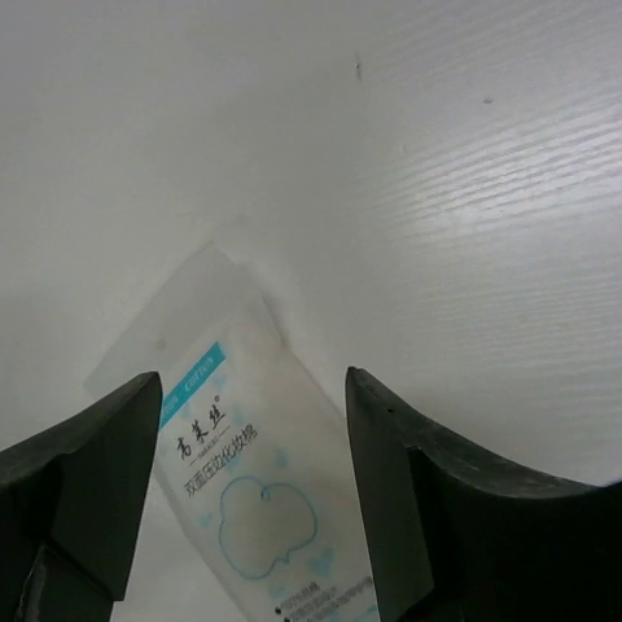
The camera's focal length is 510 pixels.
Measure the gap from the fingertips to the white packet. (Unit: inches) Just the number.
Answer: 3.6
